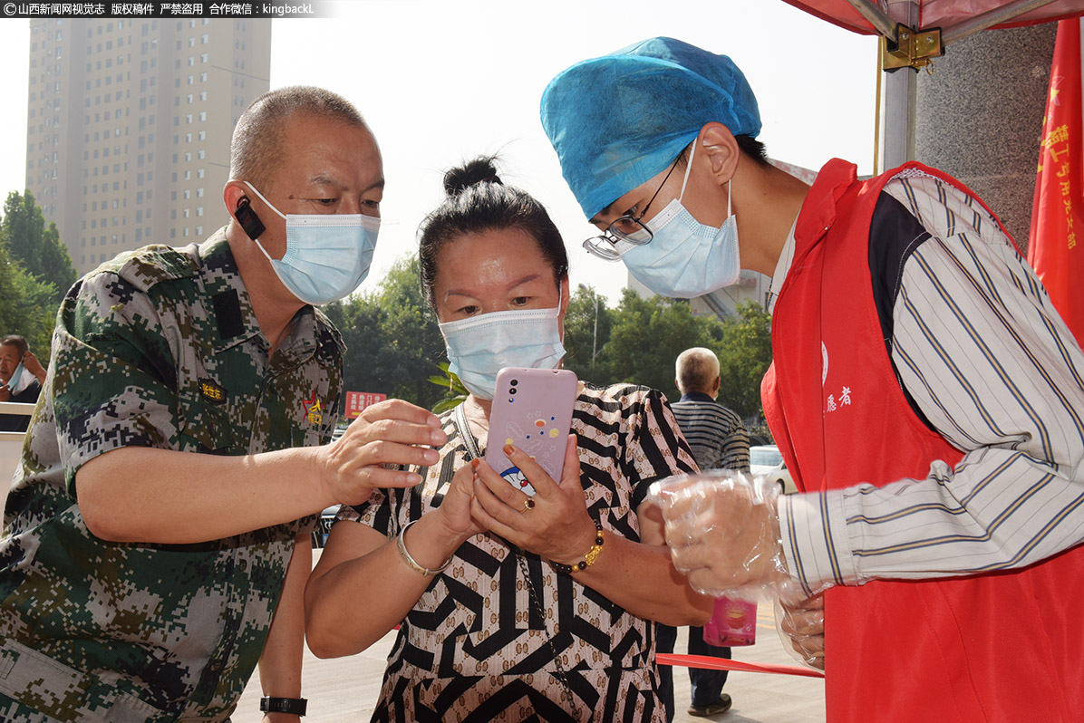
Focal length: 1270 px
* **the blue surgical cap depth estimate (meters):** 1.51
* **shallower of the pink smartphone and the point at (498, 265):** pink smartphone
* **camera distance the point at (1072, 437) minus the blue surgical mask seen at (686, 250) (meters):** -0.38
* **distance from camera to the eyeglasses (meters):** 1.60
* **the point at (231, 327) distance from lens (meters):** 1.63
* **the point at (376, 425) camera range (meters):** 1.34
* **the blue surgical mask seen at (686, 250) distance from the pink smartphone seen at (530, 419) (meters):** 0.28
